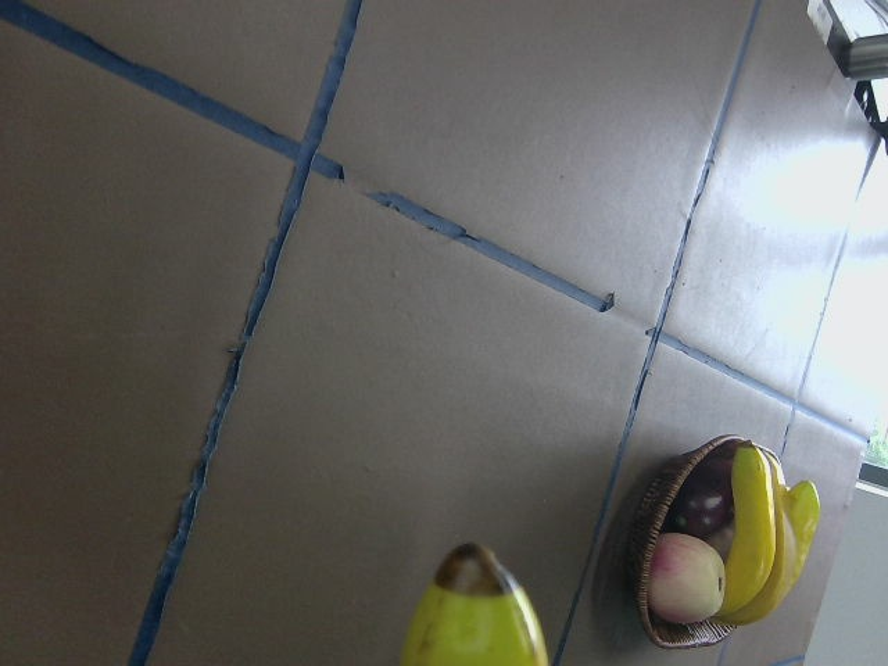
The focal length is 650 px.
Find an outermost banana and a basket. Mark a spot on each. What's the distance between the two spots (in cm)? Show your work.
Outermost banana: pixel (751, 558), depth ≈ 61.5 cm
Basket: pixel (668, 634), depth ≈ 65.9 cm
Offset across the image ≈ 11.3 cm
Depth offset = 65.9 - 61.5 = 4.4 cm
Straight-line distance = √(offset across the image² + depth offset²) = √(11.3² + 4.4²) = 12.1 cm
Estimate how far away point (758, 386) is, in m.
0.790
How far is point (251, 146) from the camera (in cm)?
32.6
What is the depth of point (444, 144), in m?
0.407
